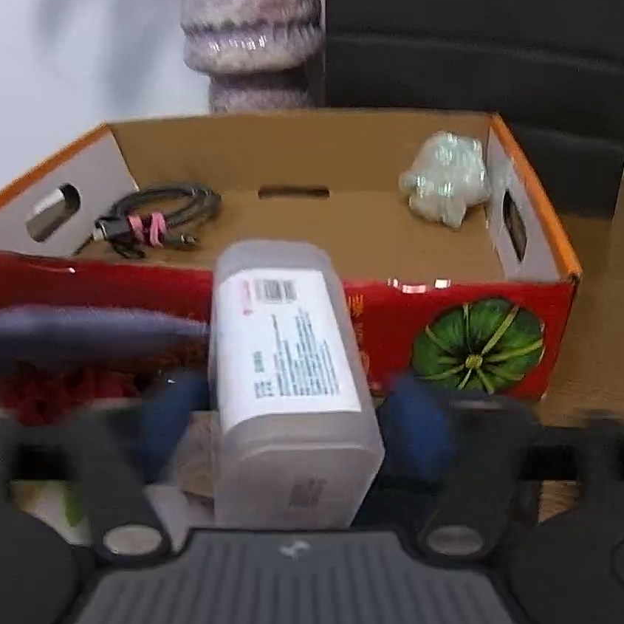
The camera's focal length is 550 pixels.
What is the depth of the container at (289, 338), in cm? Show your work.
Physical size ~ 3.9 cm
Opposite edges: (214, 386), (366, 382)
Size in pixels = sqrt((366 - 214)**2 + (386 - 382)**2) = 152 px
Distance from the camera = focal length * physical size / size in pixels = 550 * 3.9 / 152 = 14.1 cm
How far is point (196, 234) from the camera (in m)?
0.401
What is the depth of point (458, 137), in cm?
37.8
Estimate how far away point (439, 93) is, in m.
0.417
